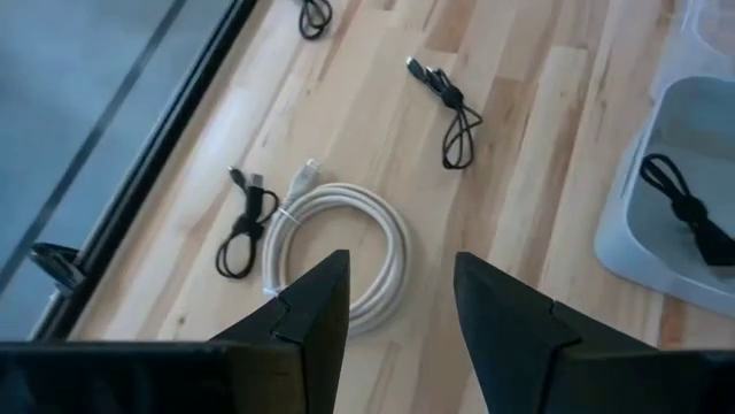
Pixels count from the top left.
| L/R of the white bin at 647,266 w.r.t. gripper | right |
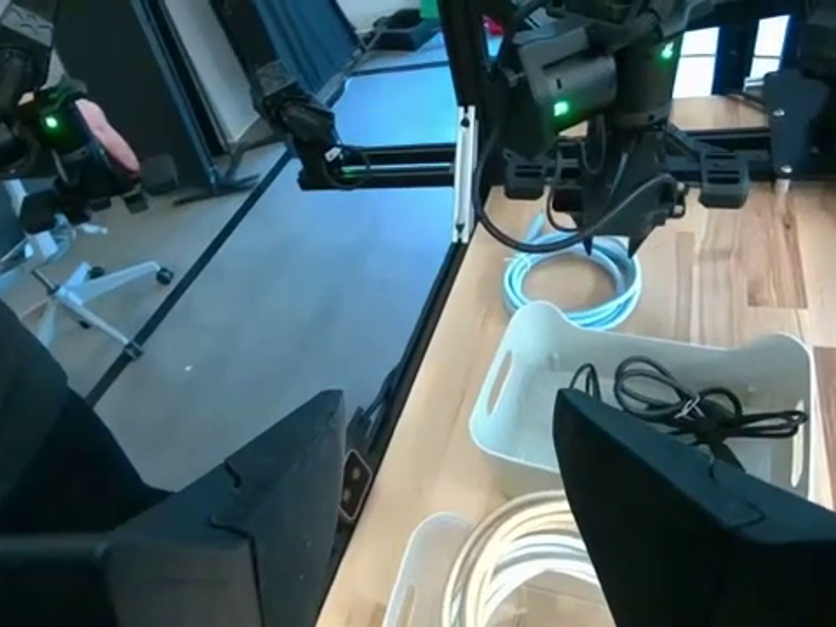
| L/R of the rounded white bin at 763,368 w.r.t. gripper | right |
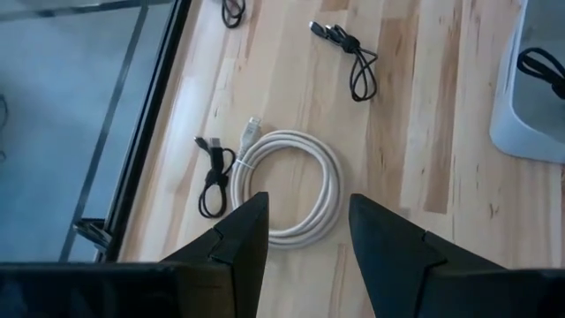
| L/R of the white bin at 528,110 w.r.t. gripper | right |
